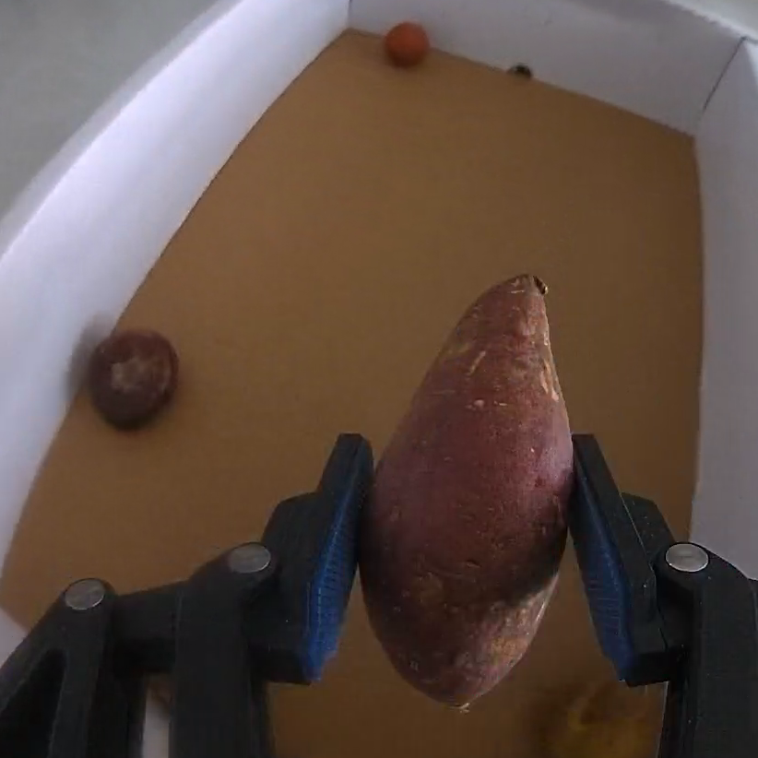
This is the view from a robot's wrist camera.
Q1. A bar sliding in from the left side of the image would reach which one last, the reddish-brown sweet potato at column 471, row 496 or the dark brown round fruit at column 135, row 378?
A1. The reddish-brown sweet potato

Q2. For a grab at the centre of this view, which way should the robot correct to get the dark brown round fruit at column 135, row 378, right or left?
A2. Left

